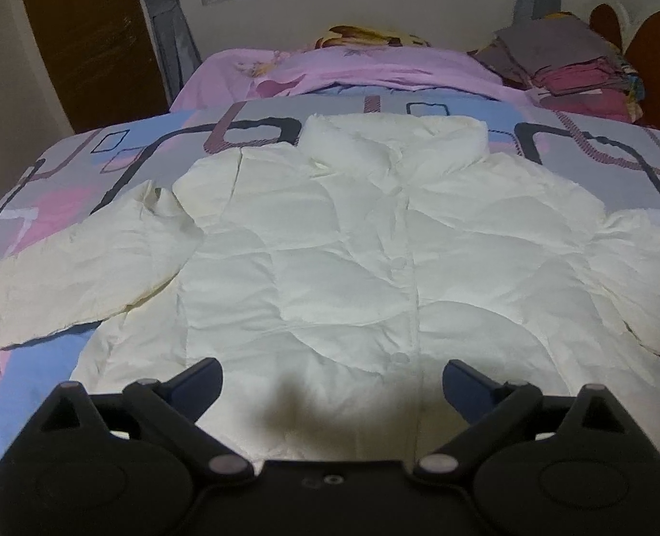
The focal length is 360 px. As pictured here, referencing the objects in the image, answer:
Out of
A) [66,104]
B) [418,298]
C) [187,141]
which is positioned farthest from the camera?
[66,104]

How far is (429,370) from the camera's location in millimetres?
220

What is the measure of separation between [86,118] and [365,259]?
95.54 inches

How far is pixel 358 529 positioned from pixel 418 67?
77.0 cm

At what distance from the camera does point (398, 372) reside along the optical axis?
0.223m

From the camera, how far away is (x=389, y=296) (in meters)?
0.268

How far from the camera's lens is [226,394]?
0.220 meters

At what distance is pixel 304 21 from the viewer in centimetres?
146.1

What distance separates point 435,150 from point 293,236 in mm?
179

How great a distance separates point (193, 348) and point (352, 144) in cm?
26.1

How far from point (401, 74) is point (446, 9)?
48.04 inches

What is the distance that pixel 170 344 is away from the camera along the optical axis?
251 millimetres

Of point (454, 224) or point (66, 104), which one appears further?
point (66, 104)

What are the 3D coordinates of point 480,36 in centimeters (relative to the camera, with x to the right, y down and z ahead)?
(75.9, -119.0, 142.9)

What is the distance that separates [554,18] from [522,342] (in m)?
1.753

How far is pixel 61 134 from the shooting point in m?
1.858

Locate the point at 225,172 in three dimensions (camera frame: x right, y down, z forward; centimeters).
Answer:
(-11.4, -10.5, 37.0)

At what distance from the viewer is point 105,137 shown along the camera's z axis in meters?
0.572

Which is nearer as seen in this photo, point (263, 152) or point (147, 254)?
point (147, 254)

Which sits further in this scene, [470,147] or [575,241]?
[470,147]

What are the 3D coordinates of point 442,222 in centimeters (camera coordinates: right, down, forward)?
(10.2, -4.2, 31.3)

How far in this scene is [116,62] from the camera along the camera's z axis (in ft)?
5.035

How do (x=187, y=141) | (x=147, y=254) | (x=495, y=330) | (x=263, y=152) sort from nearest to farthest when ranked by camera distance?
(x=495, y=330) < (x=147, y=254) < (x=263, y=152) < (x=187, y=141)
